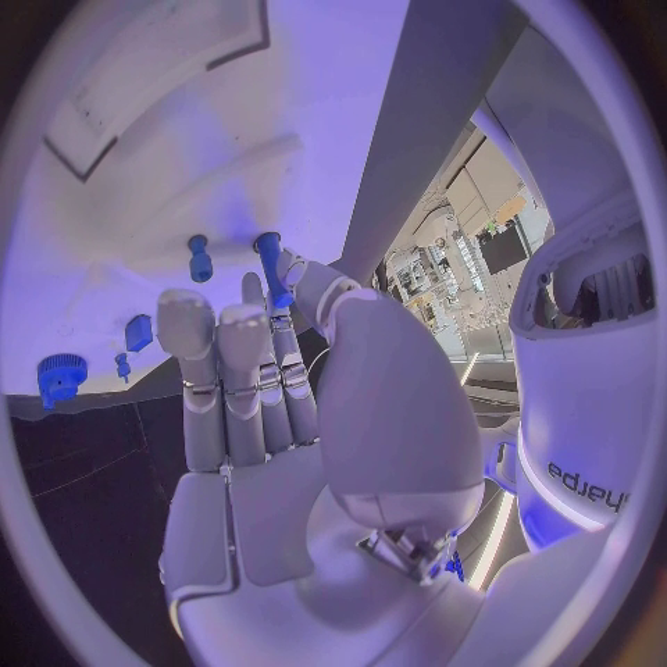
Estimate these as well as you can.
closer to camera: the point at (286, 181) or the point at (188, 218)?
The point at (188, 218)

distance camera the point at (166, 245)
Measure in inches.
Around 3 inches

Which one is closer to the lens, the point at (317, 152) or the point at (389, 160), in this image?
The point at (317, 152)

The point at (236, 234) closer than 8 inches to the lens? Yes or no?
Yes

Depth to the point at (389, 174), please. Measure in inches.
Around 6 inches

